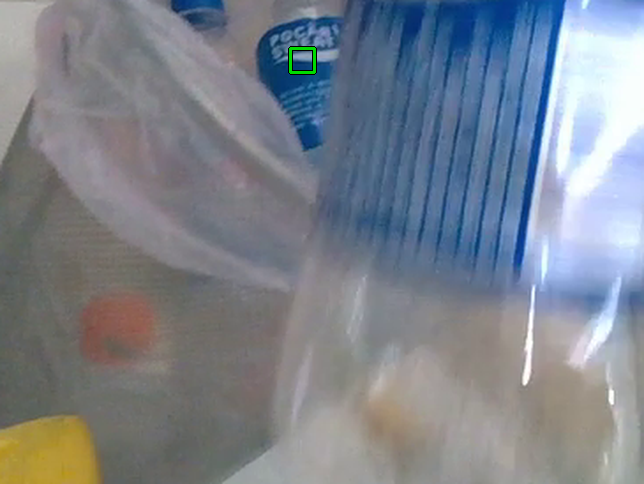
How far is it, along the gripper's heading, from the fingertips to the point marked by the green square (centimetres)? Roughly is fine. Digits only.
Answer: 26
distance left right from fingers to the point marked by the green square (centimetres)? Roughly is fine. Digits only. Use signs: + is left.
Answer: 4
